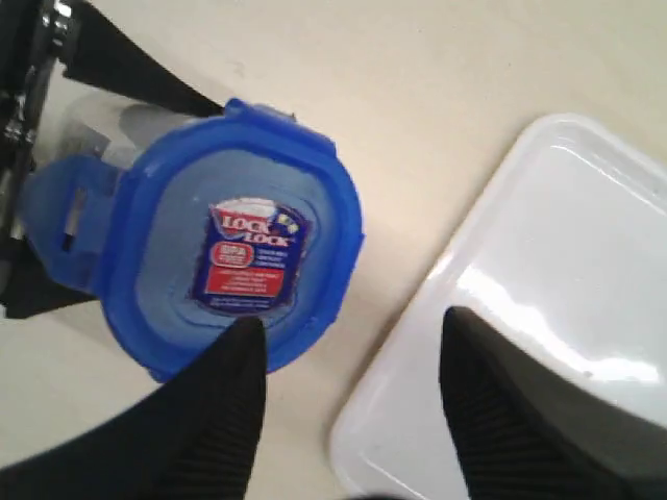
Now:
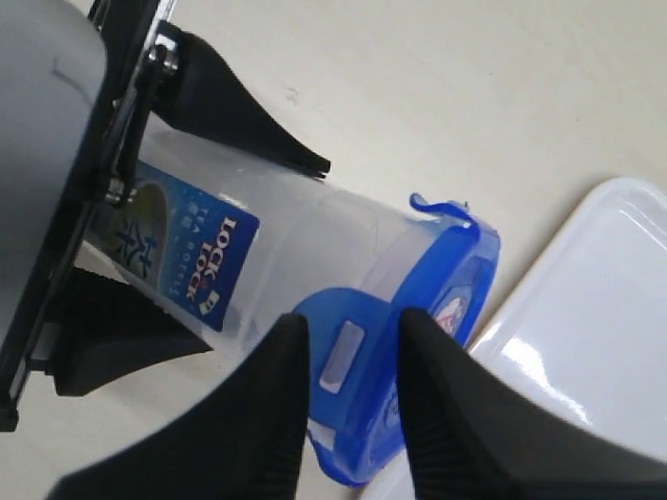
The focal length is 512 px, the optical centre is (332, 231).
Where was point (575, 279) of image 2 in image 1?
[519, 213]
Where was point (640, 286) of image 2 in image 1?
[587, 217]
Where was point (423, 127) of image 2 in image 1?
[359, 85]
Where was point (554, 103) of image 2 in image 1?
[482, 52]
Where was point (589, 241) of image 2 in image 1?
[529, 176]
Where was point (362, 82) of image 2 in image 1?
[299, 51]
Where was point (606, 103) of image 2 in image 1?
[534, 47]
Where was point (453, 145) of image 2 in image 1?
[389, 99]
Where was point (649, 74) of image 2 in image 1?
[576, 15]
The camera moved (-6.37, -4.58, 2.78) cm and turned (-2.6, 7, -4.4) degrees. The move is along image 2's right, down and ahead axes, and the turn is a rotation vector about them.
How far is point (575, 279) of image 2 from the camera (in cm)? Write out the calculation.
In image 1: (519, 213)
Lens distortion: small
Without the rotation = (519, 213) rotated by (2.6, -7, 4.4) degrees = (453, 202)
Shift in x = 453 - 575 = -122 px
Pixels from centre = 453 - 332 = 121 px
Depth = (focal length × move right - pixels from centre × move ahead) / shift = (512 × (-6.37) - 121 × 2.78) / (-122) = (-3261.44 - 336.38) / (-122) = -3597.82 / (-122) = 29.5 cm
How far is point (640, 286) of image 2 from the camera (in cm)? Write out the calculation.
In image 1: (587, 217)
Lens distortion: small
Without the rotation = (587, 217) rotated by (2.6, -7, 4.4) degrees = (515, 211)
Shift in x = 515 - 640 = -125 px
Pixels from centre = 515 - 332 = 183 px
Depth = (focal length × move right - pixels from centre × move ahead) / shift = (512 × (-6.37) - 183 × 2.78) / (-125) = (-3261.44 - 508.74) / (-125) = -3770.18 / (-125) = 30.2 cm
